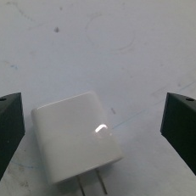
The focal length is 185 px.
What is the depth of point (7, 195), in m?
0.122
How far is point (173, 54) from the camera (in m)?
0.177
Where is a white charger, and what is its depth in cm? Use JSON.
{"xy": [77, 136], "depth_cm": 11.5}
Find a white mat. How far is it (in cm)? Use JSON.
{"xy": [134, 54], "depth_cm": 17.6}
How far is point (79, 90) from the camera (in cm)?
15.8
